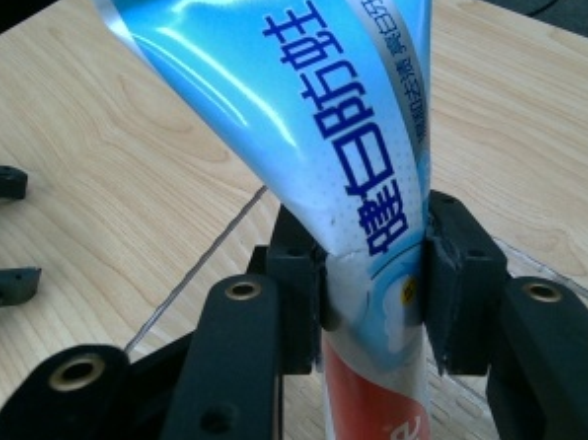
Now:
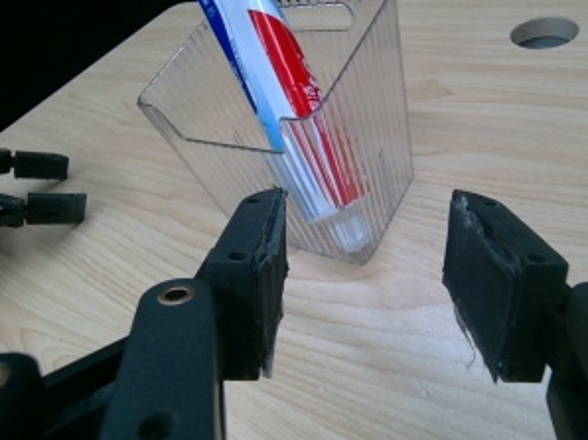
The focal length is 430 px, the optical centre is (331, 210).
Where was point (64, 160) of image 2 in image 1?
[21, 179]
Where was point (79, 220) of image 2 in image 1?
[27, 298]
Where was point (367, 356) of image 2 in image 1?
out of view
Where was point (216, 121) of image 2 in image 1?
hidden
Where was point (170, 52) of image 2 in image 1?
hidden
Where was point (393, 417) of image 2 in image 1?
out of view
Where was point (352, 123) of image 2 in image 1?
out of view
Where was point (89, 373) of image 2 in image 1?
on the gripper
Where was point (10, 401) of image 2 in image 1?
on the gripper
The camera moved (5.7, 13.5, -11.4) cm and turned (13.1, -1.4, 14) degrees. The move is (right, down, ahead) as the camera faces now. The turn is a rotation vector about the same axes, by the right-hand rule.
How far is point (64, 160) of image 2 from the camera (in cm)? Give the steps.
Same point in image 1: (21, 179)
Lens distortion: small
With the camera's turn undone = (21, 179) rotated by (-13.1, 1.4, -14) degrees = (42, 353)
Shift in y = 353 − 160 = 193 px
Pixels from centre = 353 − 210 = 143 px
Depth = (focal length × move down − pixels from centre × move ahead) / shift = (430 × 13.5 − 143 × (-11.4)) / 193 = (5805 − (-1630.2)) / 193 = 7435.2 / 193 = 38.5 cm
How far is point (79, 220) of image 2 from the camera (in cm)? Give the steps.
Same point in image 1: (27, 298)
Lens distortion: small
With the camera's turn undone = (27, 298) rotated by (-13.1, 1.4, -14) degrees = (59, 483)
Shift in y = 483 − 220 = 263 px
Pixels from centre = 483 − 210 = 273 px
Depth = (focal length × move down − pixels from centre × move ahead) / shift = (430 × 13.5 − 273 × (-11.4)) / 263 = (5805 − (-3112.2)) / 263 = 8917.2 / 263 = 33.9 cm
